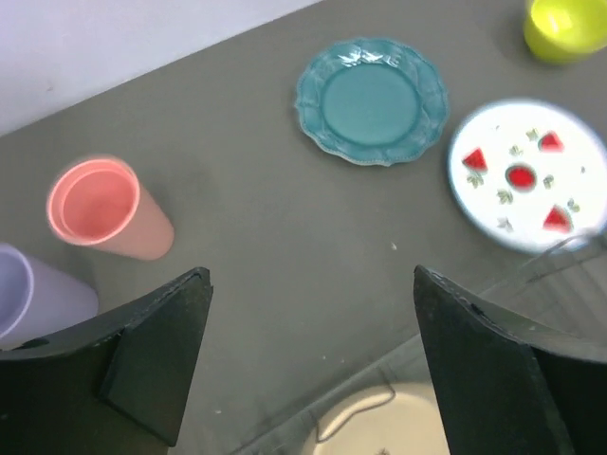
Operator: Does moving the salmon-pink cup at (100, 208) to the image centre require increasing its x-coordinate?
Robot: Yes.
Operator: If the two vertical halves of the frame changed places, would the salmon-pink cup at (100, 208) be found to the right of the centre line?
Robot: Yes.
